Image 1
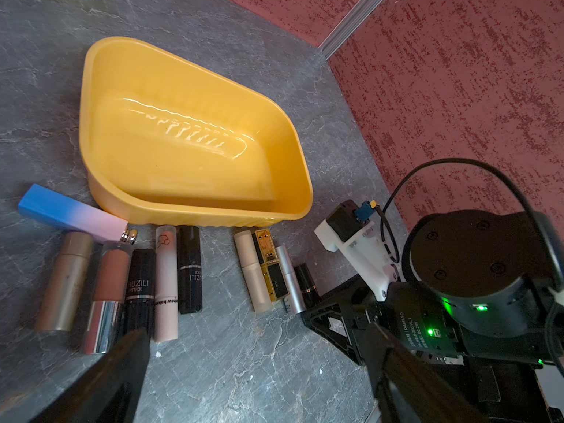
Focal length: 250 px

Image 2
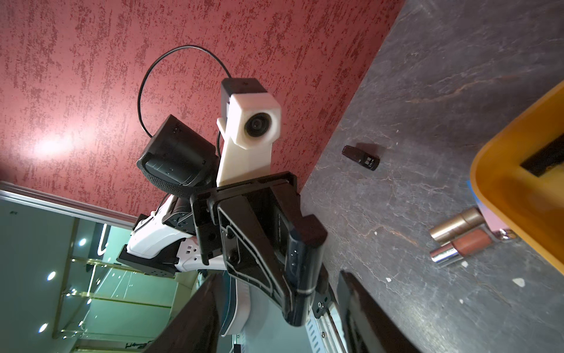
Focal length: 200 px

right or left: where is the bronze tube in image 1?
Left.
